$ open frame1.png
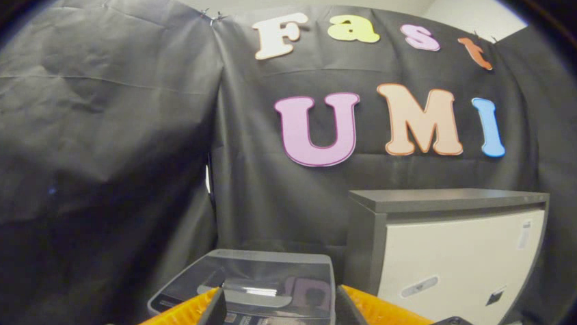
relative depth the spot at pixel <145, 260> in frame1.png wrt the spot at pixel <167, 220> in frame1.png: -7 centimetres
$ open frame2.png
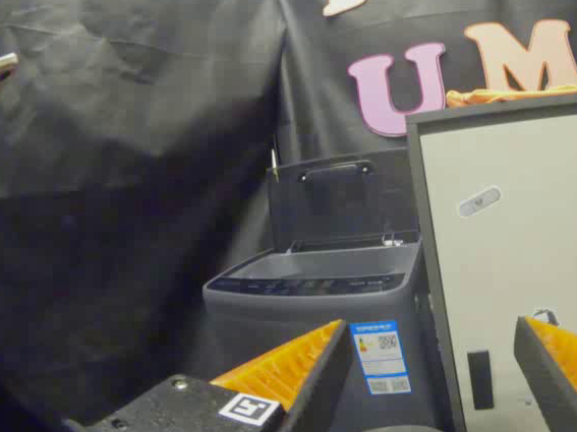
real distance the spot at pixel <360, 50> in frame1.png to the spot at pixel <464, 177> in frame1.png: 41 centimetres
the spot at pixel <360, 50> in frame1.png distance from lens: 45 centimetres
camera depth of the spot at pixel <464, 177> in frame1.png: 41 centimetres
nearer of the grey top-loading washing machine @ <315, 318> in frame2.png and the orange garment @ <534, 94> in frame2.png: The orange garment
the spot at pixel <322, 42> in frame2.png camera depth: 94 centimetres
